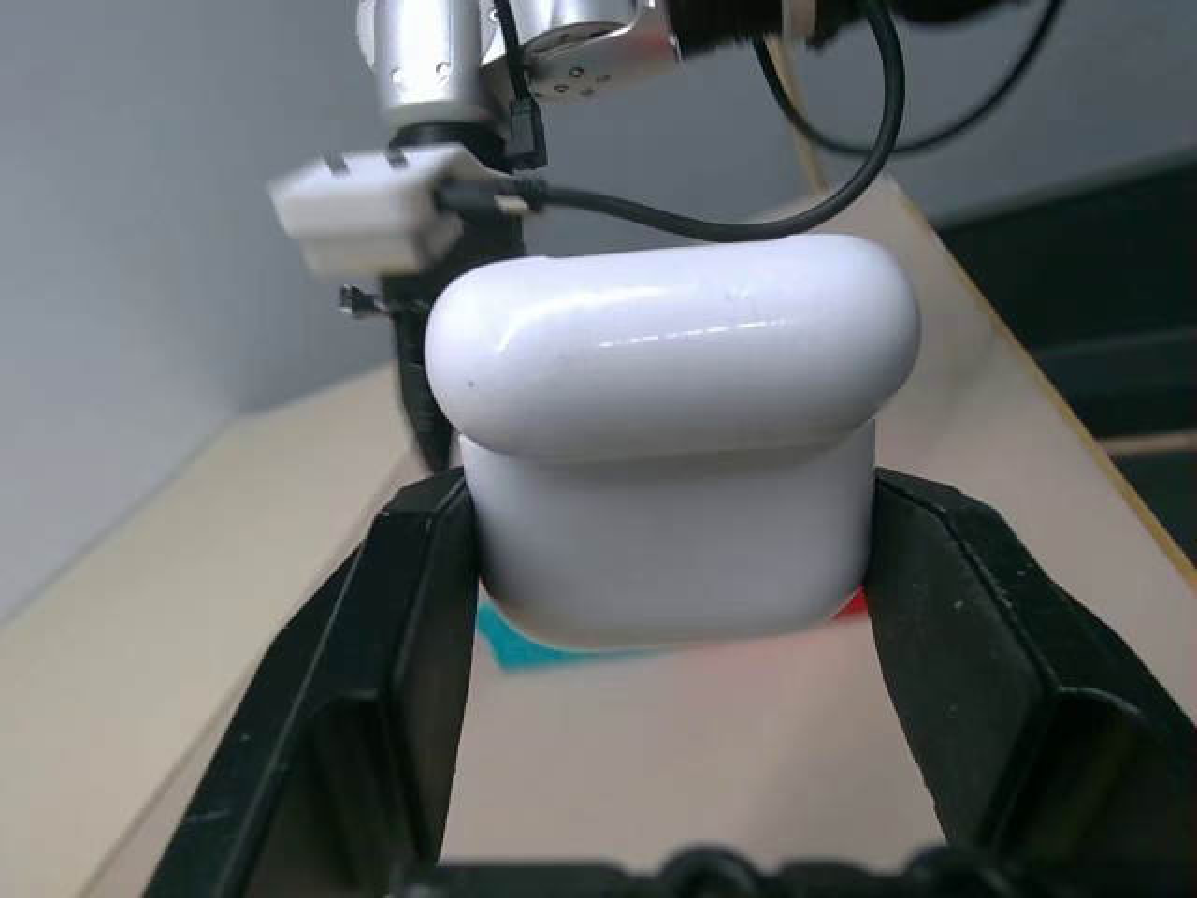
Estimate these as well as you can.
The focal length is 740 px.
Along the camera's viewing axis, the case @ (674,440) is 7.5 centimeters out.
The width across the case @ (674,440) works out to 4.8 centimeters.
